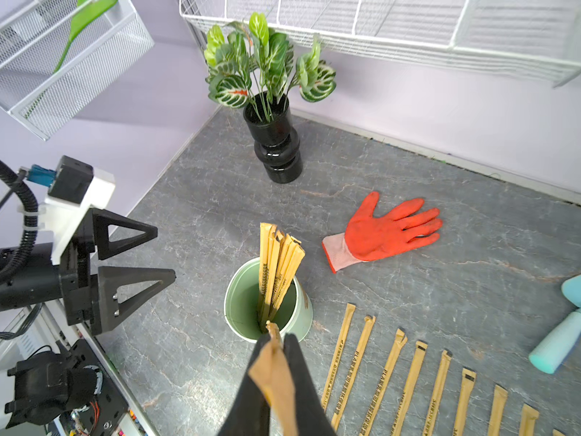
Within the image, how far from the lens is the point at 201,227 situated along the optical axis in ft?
1.923

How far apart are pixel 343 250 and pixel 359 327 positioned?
13.0 cm

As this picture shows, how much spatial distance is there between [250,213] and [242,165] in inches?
5.74

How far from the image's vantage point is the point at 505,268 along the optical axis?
0.438 metres

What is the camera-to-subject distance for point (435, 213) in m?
0.483

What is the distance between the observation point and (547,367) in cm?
35.5

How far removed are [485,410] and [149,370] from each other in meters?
0.555

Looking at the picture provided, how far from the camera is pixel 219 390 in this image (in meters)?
0.430

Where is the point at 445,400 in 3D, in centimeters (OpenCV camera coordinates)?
(22.3, 24.7, 37.8)

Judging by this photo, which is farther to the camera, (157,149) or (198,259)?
(157,149)

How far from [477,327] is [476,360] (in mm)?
46

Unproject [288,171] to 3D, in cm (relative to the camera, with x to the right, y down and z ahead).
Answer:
(-0.6, -10.0, 56.0)

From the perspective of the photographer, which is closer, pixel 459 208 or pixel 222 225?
pixel 459 208

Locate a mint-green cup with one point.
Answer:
[303, 308]

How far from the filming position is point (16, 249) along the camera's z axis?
0.203m

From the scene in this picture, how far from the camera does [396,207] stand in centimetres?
51.4

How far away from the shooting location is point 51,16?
0.415 metres

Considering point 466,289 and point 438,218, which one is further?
point 438,218
